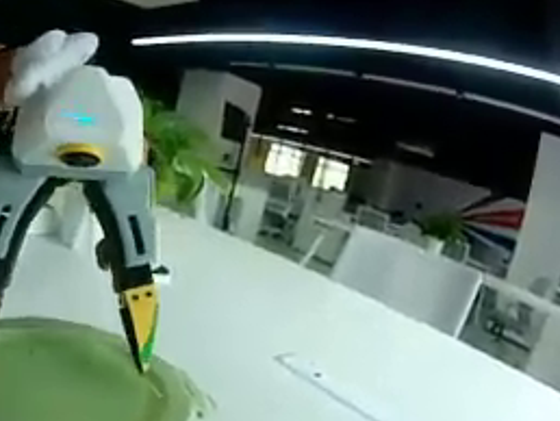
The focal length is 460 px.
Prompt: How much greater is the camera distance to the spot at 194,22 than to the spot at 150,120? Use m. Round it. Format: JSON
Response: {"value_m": 4.1}

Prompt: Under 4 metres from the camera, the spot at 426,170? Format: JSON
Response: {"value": false}

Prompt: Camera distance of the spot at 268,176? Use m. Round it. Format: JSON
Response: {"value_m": 6.1}

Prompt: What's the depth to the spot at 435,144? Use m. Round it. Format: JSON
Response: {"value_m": 5.9}

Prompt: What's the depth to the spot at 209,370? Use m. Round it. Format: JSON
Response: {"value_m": 0.5}

